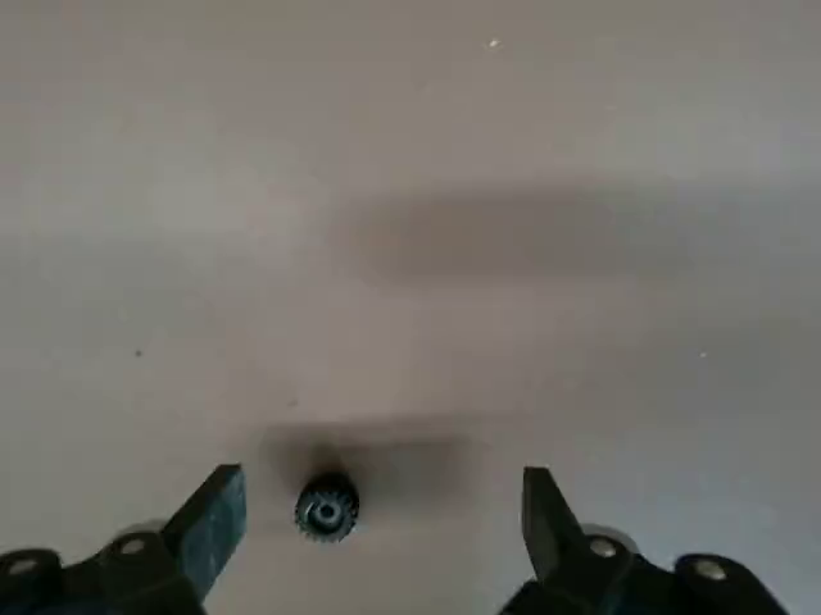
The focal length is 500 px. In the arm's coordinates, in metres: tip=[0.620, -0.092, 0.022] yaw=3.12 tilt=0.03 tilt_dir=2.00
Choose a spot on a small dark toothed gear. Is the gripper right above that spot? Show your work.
Small dark toothed gear: at (326, 513)
Going straight down, the gripper lands at: (390, 445)
Offset right in the picture ≈ -0.023 m
Offset up in the picture ≈ -0.022 m
Picture right, in the arm's axes = (cos(yaw), sin(yaw)) = (cos(3.12), sin(3.12)) = (-1.000, 0.022)
Picture up, in the arm's axes = (-sin(yaw), cos(yaw)) = (-0.022, -1.000)
Move = offset right × picture right + offset up × picture up = -0.023 × (-1.000, 0.022) + (-0.022) × (-0.022, -1.000) = (0.023, 0.021) m
Goal = tip + move = (0.620, -0.092) + (0.023, 0.021) = (0.643, -0.071) m
Distance to move = √(0.023² + 0.021²) = 0.031 m
Lined up (within 0.02 m)? 0.031 ≥ 0.02, so no
